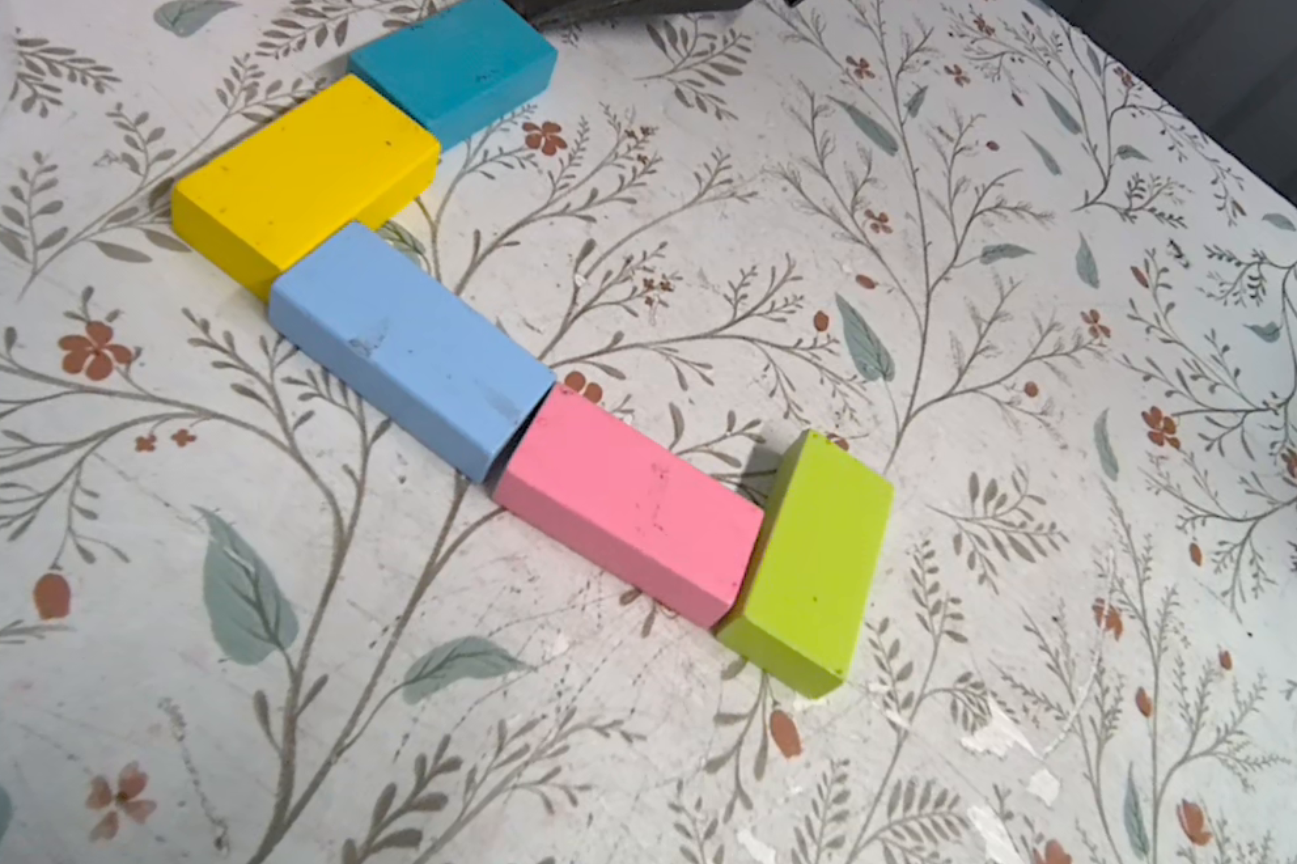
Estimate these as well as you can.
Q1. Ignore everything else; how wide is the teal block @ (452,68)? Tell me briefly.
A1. roughly 3 centimeters

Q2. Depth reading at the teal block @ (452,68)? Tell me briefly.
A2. Estimated at 25 centimeters.

